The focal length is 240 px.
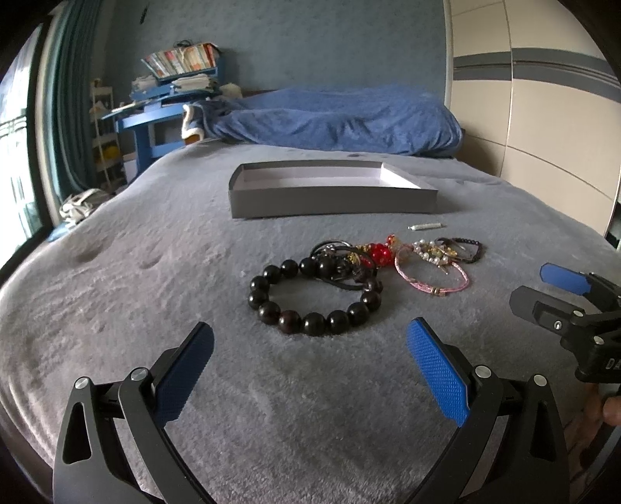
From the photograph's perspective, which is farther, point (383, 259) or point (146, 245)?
point (146, 245)

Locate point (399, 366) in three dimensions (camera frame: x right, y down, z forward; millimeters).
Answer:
(49, 60, 115)

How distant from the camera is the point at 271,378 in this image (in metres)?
0.112

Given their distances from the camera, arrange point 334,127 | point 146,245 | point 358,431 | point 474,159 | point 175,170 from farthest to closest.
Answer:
point 474,159 > point 334,127 > point 175,170 > point 146,245 > point 358,431

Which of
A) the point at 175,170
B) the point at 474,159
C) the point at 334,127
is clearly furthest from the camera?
the point at 474,159

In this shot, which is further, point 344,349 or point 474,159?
point 474,159

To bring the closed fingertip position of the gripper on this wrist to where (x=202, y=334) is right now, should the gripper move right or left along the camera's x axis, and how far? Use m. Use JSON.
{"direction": "left", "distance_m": 0.048}

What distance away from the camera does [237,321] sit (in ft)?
0.478

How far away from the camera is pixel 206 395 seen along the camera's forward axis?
99mm

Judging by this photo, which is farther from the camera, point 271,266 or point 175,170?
point 175,170

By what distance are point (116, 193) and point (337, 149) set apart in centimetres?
176.7

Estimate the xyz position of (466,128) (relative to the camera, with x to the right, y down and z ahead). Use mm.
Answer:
(1263, -1038, 1427)

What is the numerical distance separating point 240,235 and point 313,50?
1.924 m

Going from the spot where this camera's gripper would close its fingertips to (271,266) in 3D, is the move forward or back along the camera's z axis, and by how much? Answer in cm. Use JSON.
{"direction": "forward", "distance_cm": 5.2}

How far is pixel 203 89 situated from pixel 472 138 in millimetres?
1915

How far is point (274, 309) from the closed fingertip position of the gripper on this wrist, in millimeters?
26

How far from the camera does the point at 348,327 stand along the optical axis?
14.1 centimetres

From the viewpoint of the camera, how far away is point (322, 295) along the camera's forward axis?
0.564 feet

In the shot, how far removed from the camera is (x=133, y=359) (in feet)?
0.350

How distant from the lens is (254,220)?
0.282 m

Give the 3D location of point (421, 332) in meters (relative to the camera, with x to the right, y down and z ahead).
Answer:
(0.049, 0.034, 0.095)

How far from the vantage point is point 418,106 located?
940 millimetres

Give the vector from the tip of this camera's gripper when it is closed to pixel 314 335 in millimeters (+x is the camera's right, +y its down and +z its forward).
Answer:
(2, 12, 7)

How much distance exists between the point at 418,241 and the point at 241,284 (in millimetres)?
192

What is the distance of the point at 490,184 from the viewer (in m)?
0.608

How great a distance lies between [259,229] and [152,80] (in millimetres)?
1919

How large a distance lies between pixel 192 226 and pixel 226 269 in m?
0.113
